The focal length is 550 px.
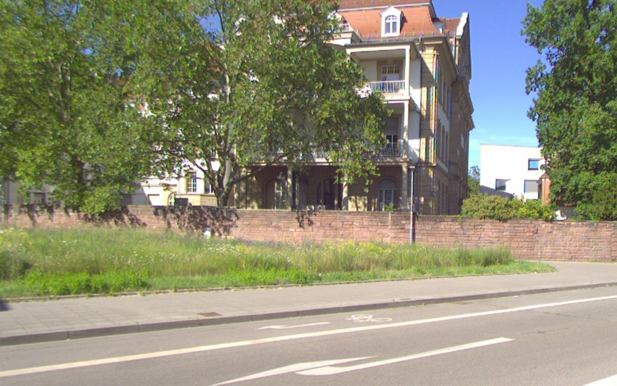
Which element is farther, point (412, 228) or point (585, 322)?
point (412, 228)

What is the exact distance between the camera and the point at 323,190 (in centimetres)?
4477

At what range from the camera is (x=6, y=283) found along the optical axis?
36.3ft

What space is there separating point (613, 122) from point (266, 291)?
1115 inches

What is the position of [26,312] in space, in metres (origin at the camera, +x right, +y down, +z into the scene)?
(-4.50, 1.87, 9.22)

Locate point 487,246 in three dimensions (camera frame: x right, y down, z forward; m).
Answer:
(7.87, 2.25, 23.76)

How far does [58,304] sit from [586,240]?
2803cm

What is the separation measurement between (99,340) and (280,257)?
817 centimetres

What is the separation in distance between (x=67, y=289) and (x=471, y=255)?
14722mm

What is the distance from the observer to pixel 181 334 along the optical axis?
838 centimetres

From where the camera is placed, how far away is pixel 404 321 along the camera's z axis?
32.1ft

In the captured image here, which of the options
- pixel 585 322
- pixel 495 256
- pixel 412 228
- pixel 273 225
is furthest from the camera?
pixel 273 225

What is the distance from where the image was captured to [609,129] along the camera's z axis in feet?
124

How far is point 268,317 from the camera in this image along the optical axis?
10.1 m

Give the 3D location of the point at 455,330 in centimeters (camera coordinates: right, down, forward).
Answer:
(240, 215, 873)

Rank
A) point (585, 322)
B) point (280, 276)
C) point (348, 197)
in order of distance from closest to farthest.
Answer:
point (585, 322) → point (280, 276) → point (348, 197)

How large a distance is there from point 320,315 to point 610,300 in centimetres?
766

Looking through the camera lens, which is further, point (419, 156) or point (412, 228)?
point (419, 156)

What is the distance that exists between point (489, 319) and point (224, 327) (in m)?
4.83

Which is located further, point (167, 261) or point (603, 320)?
point (167, 261)

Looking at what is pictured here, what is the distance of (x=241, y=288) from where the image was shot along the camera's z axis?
13.0m

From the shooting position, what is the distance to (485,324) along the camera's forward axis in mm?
9276

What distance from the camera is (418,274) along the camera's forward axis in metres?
16.7
